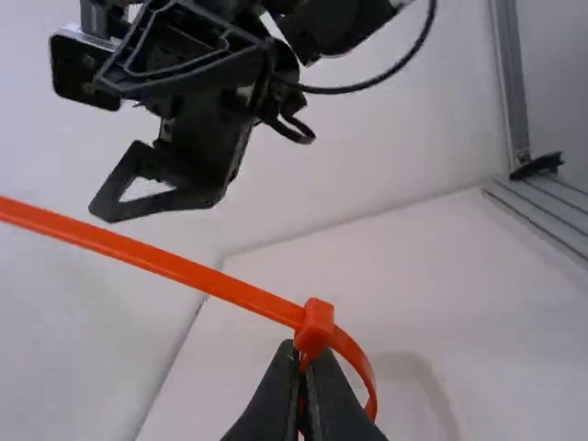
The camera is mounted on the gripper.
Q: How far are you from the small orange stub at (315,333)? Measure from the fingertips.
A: approximately 1.7cm
